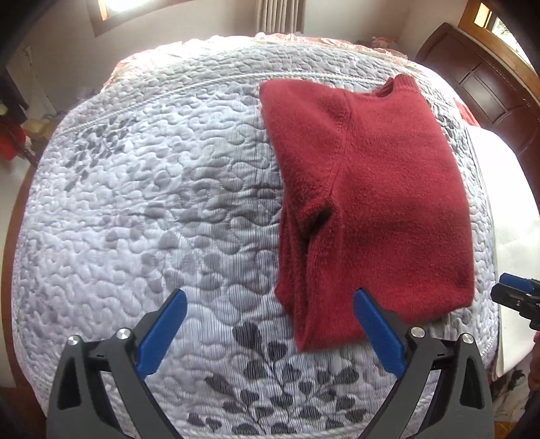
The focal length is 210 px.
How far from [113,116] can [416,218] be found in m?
0.499

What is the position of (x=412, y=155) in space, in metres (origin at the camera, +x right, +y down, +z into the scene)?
(0.156, -0.081, 0.175)

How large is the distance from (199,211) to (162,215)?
45 millimetres

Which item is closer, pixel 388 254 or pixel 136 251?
pixel 388 254

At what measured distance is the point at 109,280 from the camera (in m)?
0.172

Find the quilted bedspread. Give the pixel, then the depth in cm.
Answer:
(152, 203), 21.1 cm

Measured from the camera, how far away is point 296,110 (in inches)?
7.01

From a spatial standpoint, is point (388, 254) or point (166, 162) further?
point (166, 162)

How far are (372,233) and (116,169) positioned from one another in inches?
13.09

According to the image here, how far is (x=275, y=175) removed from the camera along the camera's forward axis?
0.220 m

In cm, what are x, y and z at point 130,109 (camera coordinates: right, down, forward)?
(-25.8, -22.4, 27.0)

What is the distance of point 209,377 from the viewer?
15.5 cm

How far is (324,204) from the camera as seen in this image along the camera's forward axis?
0.466 ft

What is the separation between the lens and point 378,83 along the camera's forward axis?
0.259 metres

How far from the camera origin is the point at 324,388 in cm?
15.5

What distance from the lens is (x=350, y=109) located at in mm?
193

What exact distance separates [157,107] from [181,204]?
0.205m

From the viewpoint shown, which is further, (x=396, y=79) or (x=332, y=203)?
(x=396, y=79)
